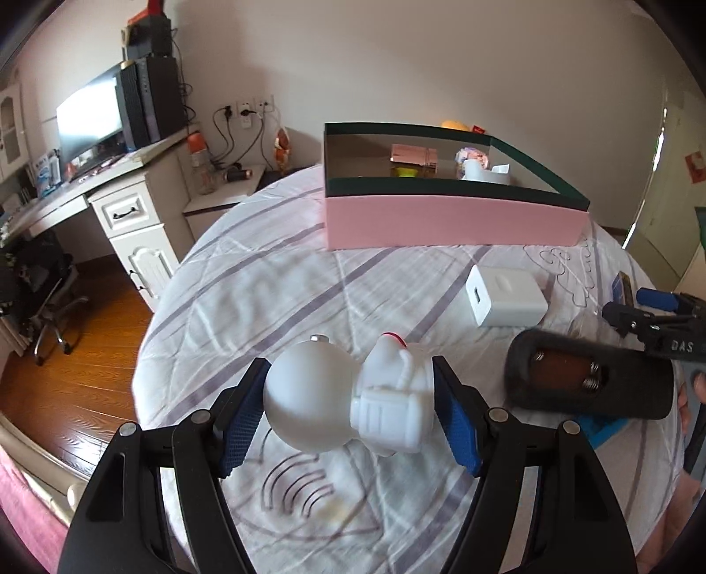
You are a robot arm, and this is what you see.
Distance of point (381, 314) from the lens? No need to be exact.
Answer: 6 inches
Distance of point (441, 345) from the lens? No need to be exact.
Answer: 6 inches
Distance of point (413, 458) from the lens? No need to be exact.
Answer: 4 inches
